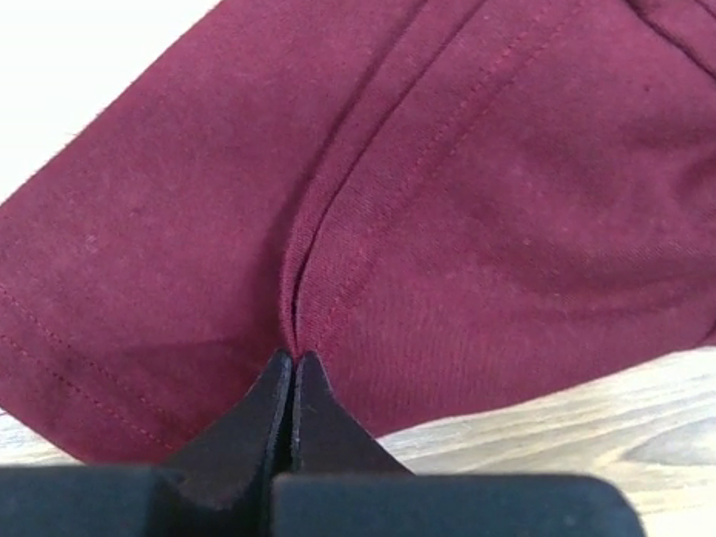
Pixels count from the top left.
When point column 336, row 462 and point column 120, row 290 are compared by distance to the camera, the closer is point column 336, row 462.
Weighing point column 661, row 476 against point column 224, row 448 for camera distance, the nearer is point column 224, row 448.
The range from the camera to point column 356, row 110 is 14.8 centimeters.
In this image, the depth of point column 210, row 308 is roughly 14.8 centimeters.
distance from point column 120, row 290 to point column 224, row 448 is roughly 7.0 centimeters
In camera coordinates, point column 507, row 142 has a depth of 15.8 centimeters.
